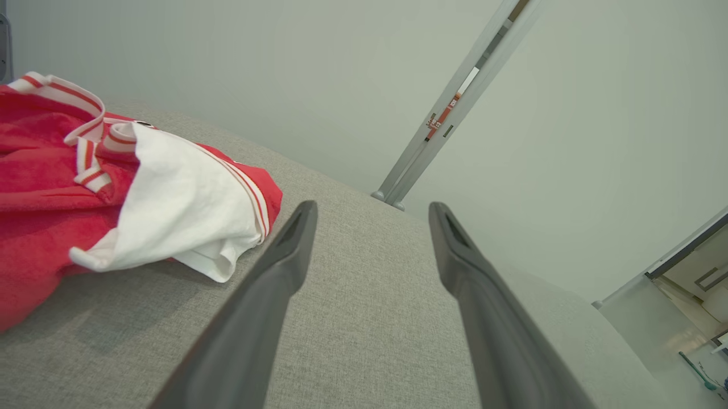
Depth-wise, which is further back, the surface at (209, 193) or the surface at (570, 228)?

The surface at (570, 228) lies farther out.

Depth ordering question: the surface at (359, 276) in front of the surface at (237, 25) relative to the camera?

Yep.

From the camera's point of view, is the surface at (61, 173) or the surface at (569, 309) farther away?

The more distant is the surface at (569, 309).

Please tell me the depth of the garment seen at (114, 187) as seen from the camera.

Close to 0.152 m.

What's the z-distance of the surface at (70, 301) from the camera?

It's roughly 0.163 m from the lens.

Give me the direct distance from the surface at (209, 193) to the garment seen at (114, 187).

Around 0.049 m, point to point.

